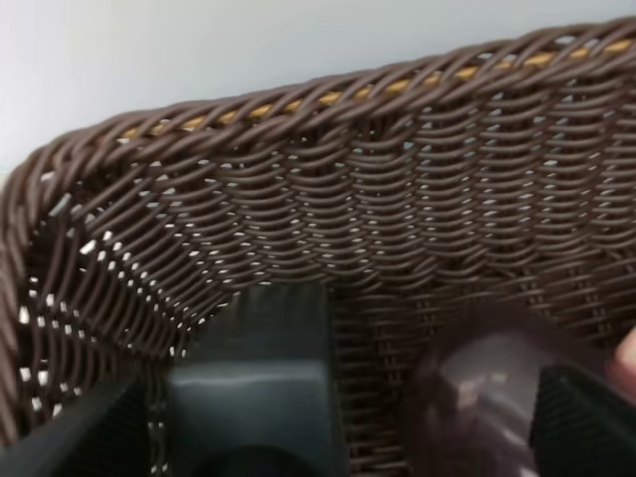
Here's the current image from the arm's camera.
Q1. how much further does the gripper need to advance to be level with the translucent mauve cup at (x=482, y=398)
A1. About 36 millimeters.

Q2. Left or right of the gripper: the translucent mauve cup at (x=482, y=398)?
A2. Right.

